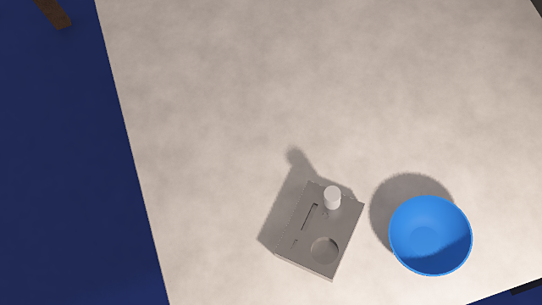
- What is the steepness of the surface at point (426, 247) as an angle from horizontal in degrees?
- 0°
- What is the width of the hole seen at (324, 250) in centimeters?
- 4.5 cm
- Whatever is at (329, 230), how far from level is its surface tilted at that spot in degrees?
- 0°
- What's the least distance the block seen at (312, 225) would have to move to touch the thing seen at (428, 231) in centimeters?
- 4.9 cm
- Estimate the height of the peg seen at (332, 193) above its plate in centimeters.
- 4.9 cm
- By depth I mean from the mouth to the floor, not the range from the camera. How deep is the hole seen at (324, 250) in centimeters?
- 2.6 cm
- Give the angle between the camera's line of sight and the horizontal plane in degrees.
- 68°
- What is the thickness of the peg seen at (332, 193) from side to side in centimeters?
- 2.7 cm
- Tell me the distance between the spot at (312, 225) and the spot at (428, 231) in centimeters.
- 19.8 cm
